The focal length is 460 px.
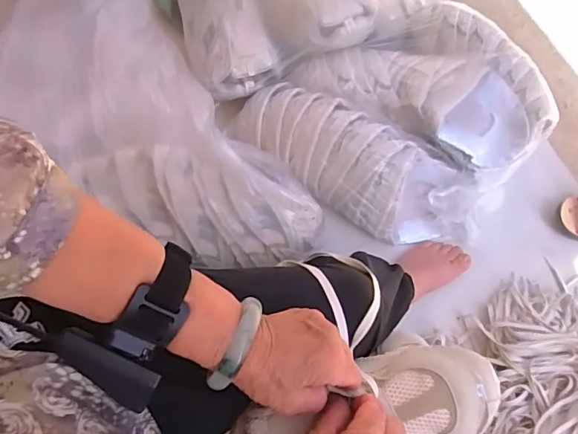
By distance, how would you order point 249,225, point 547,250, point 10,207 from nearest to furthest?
point 10,207, point 249,225, point 547,250

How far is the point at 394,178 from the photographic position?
0.750m

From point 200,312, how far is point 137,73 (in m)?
0.533

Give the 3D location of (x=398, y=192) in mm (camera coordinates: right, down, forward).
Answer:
(179, -41, 757)

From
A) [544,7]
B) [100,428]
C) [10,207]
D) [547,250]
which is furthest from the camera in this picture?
[544,7]

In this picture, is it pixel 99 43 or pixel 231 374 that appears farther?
pixel 99 43

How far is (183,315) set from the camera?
29.0 cm

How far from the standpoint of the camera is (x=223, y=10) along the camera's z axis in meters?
0.802

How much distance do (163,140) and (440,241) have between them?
0.518 m

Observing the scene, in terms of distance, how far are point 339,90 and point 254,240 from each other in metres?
0.295

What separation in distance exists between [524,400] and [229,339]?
2.020ft

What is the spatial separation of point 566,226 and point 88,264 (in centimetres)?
89.2

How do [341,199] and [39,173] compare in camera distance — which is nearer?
[39,173]

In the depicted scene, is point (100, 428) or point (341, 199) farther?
point (341, 199)

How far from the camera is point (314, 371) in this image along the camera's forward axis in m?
0.315

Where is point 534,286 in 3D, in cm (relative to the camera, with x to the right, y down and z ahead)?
(44.1, 12.5, 83.2)

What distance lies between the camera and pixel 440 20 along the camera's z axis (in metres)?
0.871

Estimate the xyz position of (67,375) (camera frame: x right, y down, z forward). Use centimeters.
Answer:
(-14.3, 10.3, 30.1)

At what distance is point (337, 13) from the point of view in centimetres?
76.3

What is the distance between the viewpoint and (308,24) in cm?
77.0

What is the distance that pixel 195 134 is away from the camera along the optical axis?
26.39 inches

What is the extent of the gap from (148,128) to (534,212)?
73.1 cm

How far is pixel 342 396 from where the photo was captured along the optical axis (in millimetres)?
374
